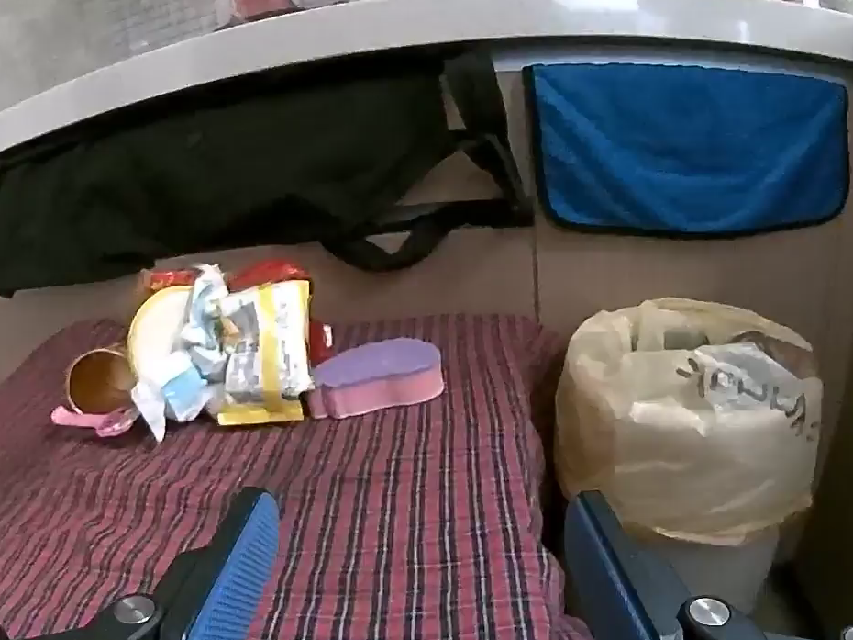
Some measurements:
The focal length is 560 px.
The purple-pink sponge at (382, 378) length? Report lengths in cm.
10.0 centimeters.
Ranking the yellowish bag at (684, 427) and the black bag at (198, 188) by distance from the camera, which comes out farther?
The black bag.
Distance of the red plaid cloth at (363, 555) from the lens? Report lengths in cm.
28.6 centimeters.
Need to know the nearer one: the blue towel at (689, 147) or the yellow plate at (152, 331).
The yellow plate.
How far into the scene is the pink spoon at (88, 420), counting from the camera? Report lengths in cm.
41.5 centimeters.
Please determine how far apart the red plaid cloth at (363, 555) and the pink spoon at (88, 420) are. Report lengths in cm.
28.6 centimeters.
